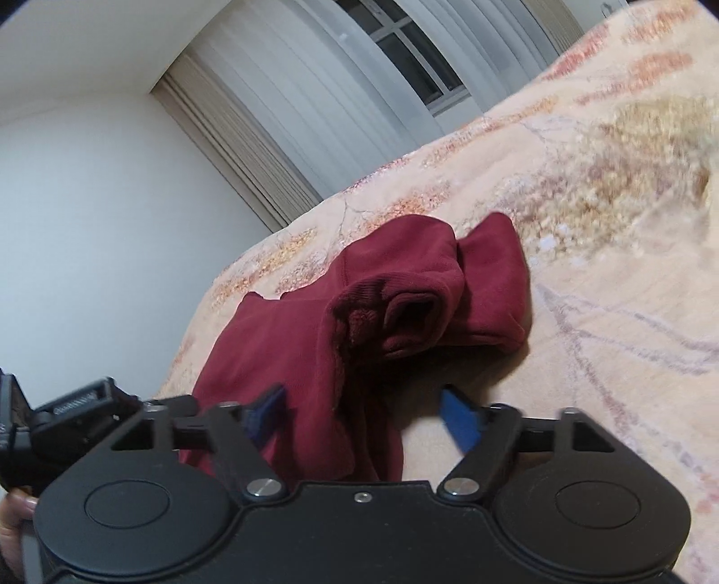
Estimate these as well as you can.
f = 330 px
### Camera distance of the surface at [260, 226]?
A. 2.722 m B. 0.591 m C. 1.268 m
A

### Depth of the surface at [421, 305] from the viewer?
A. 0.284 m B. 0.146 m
B

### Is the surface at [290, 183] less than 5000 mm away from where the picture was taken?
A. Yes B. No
A

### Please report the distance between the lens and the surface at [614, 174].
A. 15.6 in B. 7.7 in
B

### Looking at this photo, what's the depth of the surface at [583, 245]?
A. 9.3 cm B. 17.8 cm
B

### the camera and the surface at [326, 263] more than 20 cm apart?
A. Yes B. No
A

